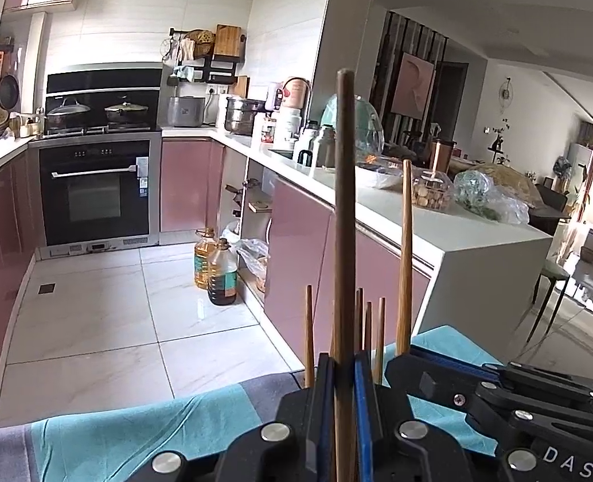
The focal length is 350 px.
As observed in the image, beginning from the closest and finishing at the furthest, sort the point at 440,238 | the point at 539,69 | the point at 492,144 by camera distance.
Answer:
1. the point at 440,238
2. the point at 539,69
3. the point at 492,144

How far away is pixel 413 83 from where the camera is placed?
366.9cm

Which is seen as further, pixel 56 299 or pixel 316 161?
pixel 56 299

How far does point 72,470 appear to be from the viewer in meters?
0.227

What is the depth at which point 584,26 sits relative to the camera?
180.1 centimetres

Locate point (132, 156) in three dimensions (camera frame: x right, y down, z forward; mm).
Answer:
(-1057, -552, 2057)

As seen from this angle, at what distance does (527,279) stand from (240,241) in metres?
1.349

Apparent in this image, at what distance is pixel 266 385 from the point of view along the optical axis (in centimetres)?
37.7

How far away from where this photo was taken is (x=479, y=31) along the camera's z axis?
320.9 cm

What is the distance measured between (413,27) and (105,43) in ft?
10.571

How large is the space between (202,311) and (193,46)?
198.6 centimetres

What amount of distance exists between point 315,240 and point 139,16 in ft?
7.767

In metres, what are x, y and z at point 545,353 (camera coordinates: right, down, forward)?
(1.663, 0.738, 1.863)

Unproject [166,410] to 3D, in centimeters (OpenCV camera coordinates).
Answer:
(-14.1, 17.1, 32.1)

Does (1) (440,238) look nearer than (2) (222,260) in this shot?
Yes

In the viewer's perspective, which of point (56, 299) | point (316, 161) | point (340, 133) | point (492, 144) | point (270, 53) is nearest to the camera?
point (340, 133)

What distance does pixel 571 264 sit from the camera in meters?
3.216

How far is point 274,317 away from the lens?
1575 millimetres

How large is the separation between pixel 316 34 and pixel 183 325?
164.4 cm

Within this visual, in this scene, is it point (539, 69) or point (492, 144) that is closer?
point (539, 69)

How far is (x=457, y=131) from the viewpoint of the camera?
159.66 inches

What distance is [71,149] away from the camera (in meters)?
1.844

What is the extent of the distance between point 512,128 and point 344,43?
376.8 centimetres
